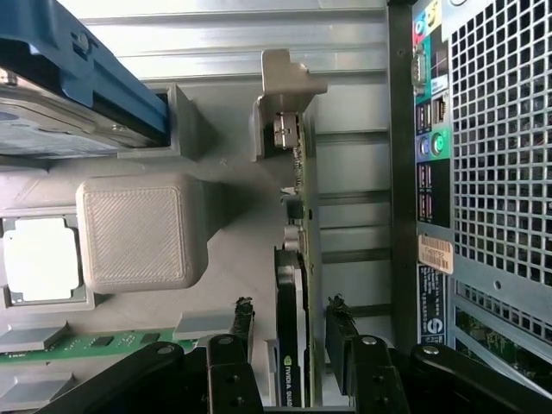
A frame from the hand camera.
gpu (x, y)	(293, 275)
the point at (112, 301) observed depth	22 cm
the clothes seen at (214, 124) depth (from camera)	not in view
